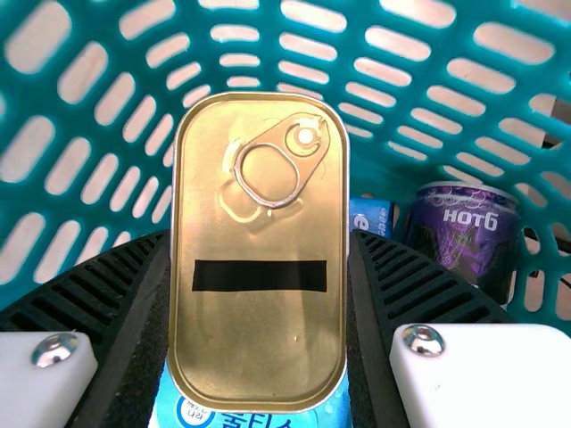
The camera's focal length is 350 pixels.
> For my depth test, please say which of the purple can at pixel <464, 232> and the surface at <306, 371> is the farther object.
The purple can at pixel <464, 232>
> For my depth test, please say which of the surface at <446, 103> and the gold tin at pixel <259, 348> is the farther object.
The surface at <446, 103>
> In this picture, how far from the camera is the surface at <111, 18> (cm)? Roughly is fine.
11cm
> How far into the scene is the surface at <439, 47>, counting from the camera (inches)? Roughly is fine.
5in
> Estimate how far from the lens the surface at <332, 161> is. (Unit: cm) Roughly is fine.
12cm
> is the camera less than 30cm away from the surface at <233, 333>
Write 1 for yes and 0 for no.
1
